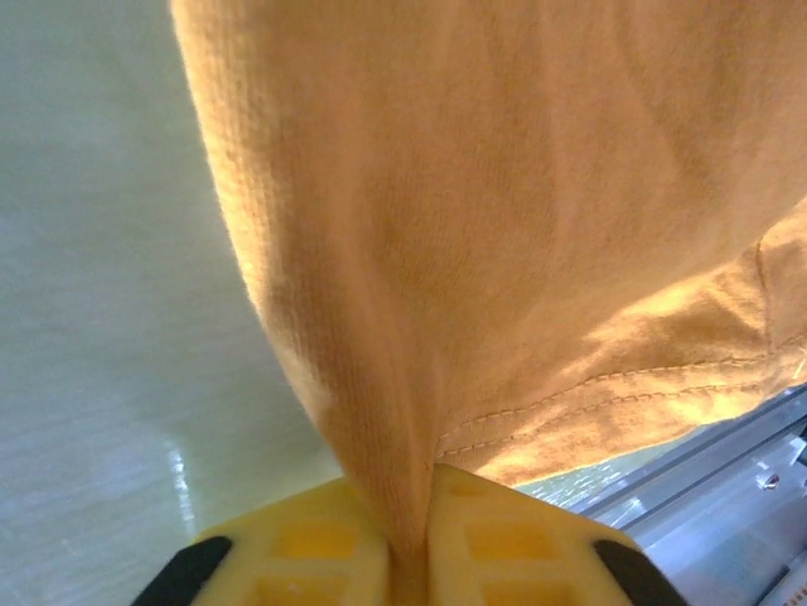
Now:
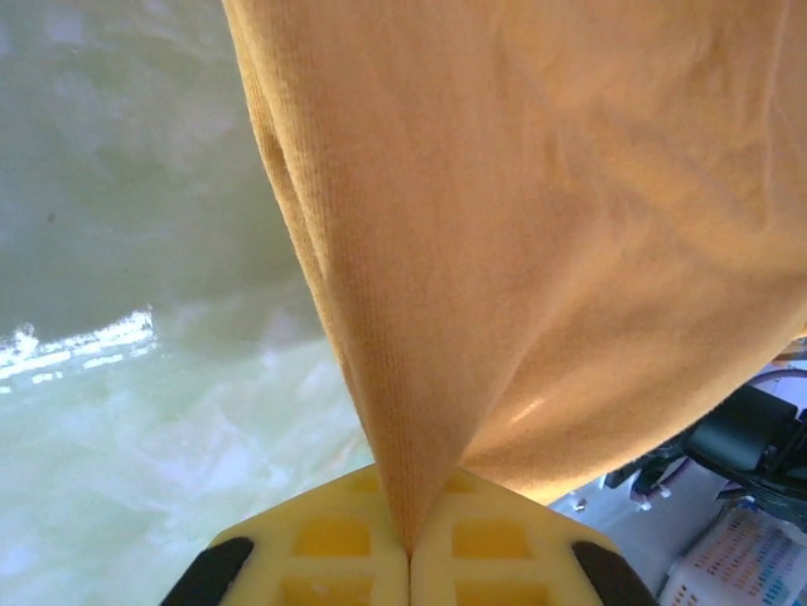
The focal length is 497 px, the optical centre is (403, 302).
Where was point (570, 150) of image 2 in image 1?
out of view
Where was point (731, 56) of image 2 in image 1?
out of view
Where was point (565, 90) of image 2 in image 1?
out of view
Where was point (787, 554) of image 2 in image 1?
out of view
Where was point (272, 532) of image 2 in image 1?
on the gripper
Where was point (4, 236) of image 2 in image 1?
out of view
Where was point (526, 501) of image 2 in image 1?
on the gripper
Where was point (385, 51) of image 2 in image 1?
out of view
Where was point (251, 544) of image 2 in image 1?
on the gripper
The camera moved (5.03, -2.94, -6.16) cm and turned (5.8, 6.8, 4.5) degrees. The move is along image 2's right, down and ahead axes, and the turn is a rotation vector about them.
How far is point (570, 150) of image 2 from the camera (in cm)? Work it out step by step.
Same point in image 1: out of view, so can't triangulate
Estimated depth ≈ 15.8 cm
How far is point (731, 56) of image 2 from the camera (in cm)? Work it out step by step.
Same point in image 1: out of view, so can't triangulate
Estimated depth ≈ 19.4 cm
